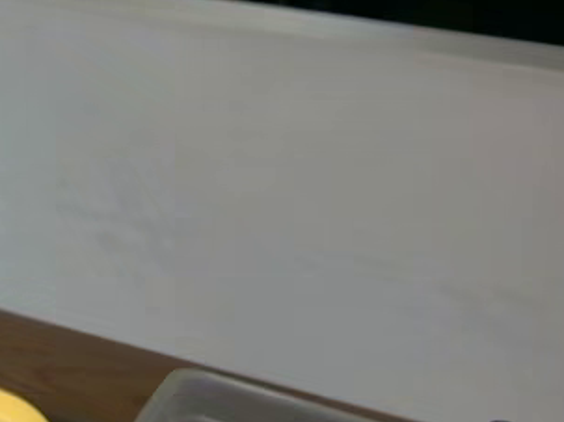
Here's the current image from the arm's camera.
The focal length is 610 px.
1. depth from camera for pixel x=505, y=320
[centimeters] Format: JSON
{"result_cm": 61.6}
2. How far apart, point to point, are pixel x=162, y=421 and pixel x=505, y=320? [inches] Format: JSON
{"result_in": 15.1}
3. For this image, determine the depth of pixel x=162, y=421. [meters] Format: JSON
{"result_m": 0.356}
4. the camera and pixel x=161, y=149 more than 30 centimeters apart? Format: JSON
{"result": true}
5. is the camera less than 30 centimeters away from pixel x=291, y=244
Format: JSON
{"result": false}
